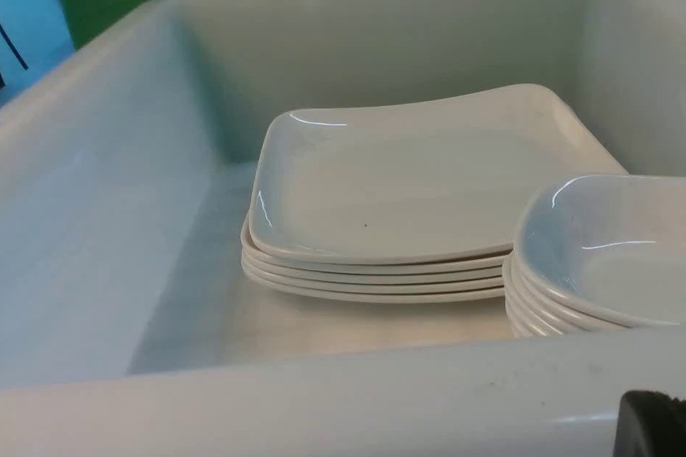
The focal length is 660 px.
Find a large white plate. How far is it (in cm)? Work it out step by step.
Position in the image: (396, 184)
Opposite edges: (251, 199), (612, 157)
Span in the image = √((612 - 251)² + (199 - 157)²) = 363 px
Real span ≈ 23.1 cm
Distance = focal length · real span / span in the image = 660 · 23.1 / 363 = 42.0 cm
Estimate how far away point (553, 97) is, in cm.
51.0
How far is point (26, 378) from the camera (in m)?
0.281
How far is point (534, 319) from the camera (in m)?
0.260
